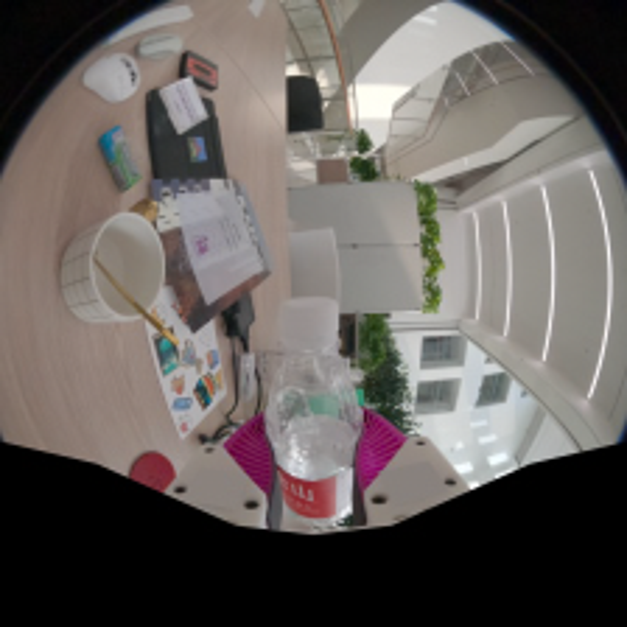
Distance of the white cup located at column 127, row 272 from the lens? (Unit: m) 0.167 metres, roughly.
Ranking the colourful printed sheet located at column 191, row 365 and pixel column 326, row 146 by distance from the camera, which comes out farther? Probably pixel column 326, row 146.
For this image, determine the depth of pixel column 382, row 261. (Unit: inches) Approximately 101.7 inches.
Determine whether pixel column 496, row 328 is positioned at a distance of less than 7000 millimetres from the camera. yes
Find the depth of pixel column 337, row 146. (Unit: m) Somewhere near 2.533 metres.
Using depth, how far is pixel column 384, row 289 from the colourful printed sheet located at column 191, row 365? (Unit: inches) 99.5 inches or so.
